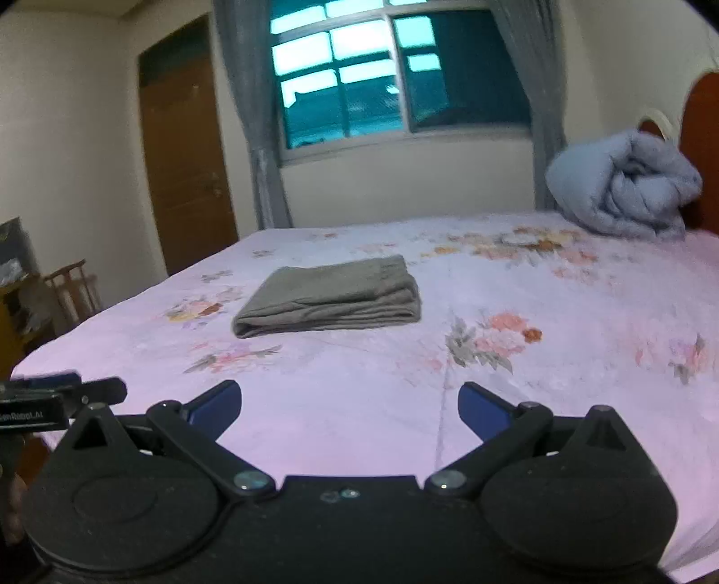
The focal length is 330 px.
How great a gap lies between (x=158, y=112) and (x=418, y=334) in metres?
2.786

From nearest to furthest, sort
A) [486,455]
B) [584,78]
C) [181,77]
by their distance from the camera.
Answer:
[486,455], [584,78], [181,77]

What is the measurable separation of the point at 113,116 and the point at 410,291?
2.900 meters

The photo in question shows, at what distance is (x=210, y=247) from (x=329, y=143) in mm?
1169

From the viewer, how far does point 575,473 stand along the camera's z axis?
50mm

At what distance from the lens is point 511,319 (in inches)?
17.75

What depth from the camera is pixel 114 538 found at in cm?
3.4

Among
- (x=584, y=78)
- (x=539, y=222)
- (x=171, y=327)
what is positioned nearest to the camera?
(x=171, y=327)

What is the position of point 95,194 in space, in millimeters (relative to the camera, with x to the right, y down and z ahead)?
(-1970, -850, 1875)

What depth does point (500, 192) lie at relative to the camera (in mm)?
1744

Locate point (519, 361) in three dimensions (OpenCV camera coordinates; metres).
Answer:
(0.195, 0.065, 0.357)

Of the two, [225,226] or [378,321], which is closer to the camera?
[378,321]

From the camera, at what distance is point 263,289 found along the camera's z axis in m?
0.642

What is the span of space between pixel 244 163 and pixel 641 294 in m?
2.238

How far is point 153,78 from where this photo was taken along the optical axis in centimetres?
191.0

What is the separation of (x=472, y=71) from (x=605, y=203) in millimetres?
1376

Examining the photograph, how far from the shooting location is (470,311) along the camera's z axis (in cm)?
49.7

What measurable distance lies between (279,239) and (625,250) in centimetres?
132.6

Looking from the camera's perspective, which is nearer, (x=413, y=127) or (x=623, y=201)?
(x=623, y=201)

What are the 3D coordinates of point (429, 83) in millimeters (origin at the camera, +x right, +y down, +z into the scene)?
(460, -1362, 1678)

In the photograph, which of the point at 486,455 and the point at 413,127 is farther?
the point at 413,127

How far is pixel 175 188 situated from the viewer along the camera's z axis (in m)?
2.235

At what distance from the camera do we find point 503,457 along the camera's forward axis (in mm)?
64
